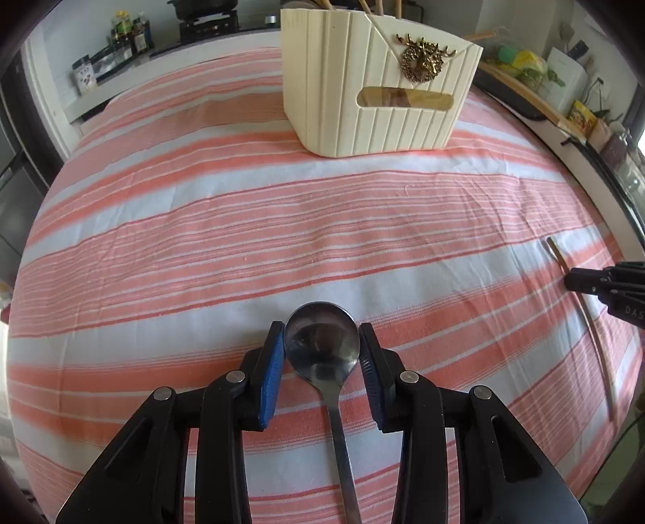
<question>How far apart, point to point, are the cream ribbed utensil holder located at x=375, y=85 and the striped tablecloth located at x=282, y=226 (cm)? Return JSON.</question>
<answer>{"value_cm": 12.4}</answer>
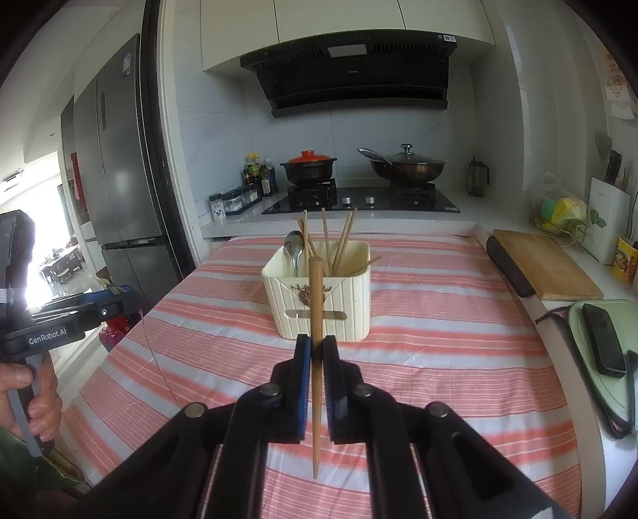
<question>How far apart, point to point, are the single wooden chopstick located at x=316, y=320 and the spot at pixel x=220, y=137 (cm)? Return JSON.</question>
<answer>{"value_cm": 119.8}</answer>
